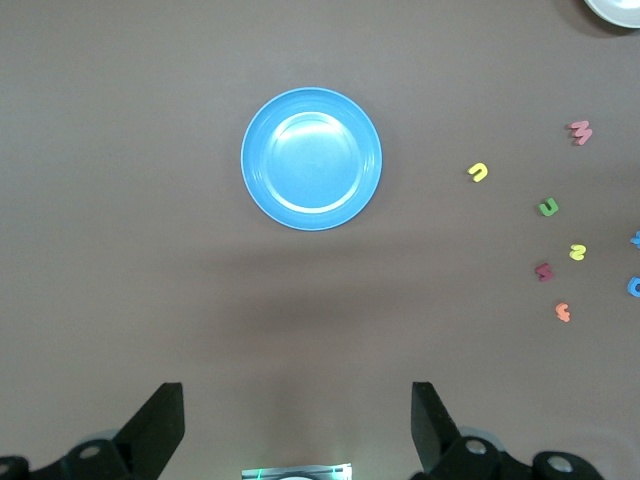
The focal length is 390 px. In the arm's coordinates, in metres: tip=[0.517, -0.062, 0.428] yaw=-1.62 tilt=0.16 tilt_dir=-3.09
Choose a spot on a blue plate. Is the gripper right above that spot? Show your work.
Blue plate: pixel (310, 157)
Going straight down, the gripper lands at: (311, 216)
Offset right in the picture ≈ 0.001 m
Offset up in the picture ≈ 0.084 m
Picture right, in the arm's axes = (cos(yaw), sin(yaw)) = (cos(-1.62), sin(-1.62)) = (-0.049, -0.999)
Picture up, in the arm's axes = (-sin(yaw), cos(yaw)) = (0.999, -0.049)
Move = offset right * picture right + offset up * picture up = 0.001 * (-0.049, -0.999) + 0.084 * (0.999, -0.049) = (0.084, -0.005) m
Target = tip + move = (0.517, -0.062) + (0.084, -0.005) = (0.601, -0.067) m
Distance to move = sqrt(0.084^2 + (-0.005)^2) = 0.084 m
Lined up (within 0.02 m)? 0.084 >= 0.02, so no
